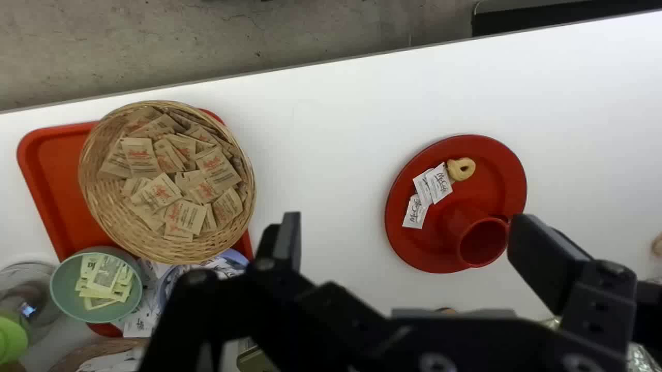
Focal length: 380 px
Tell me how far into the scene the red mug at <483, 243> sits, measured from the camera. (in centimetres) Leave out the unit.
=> 65.1
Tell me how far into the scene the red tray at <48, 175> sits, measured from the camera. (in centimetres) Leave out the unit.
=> 51.3
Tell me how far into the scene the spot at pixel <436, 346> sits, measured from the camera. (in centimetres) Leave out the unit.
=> 7.9
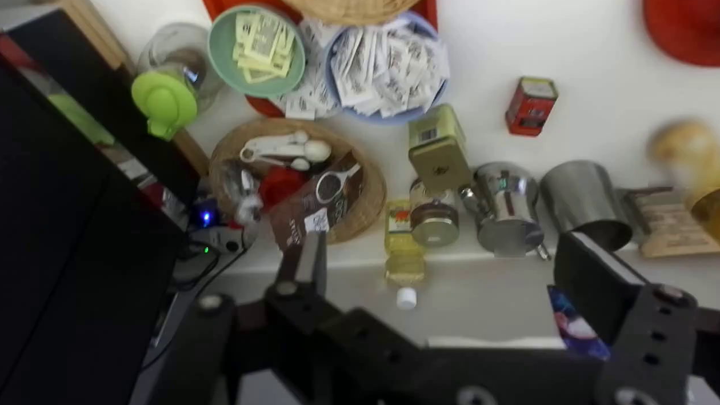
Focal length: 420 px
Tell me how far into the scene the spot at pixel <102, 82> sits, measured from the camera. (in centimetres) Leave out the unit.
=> 49.2
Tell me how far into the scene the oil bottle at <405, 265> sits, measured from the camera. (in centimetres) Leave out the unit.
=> 70.6
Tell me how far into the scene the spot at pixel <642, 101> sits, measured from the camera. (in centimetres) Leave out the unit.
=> 52.9
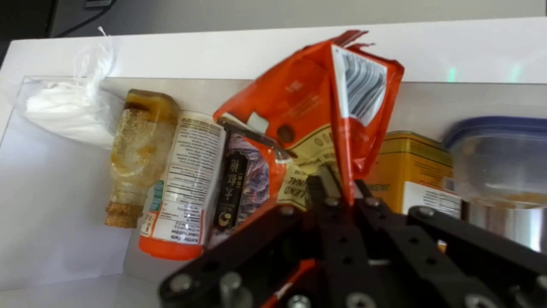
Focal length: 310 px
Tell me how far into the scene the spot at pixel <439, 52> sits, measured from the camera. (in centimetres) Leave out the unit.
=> 18.2
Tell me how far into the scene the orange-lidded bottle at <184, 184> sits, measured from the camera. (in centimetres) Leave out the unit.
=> 29.6
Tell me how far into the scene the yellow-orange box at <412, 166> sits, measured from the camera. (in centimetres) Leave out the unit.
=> 25.6
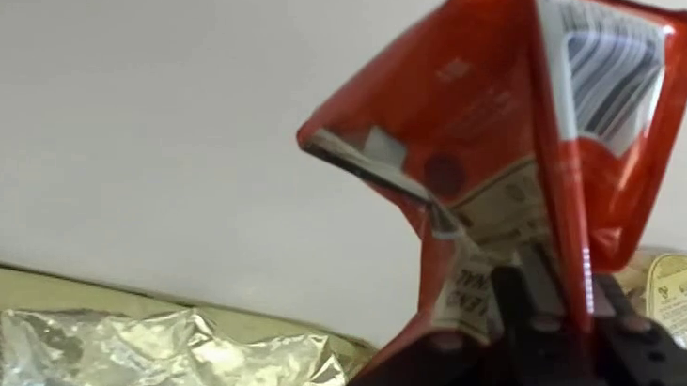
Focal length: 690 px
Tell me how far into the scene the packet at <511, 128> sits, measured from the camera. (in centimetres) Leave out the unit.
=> 14.4
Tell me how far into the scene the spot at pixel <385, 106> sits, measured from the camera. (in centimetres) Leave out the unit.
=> 15.7
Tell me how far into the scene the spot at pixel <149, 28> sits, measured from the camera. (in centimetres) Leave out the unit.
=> 31.2
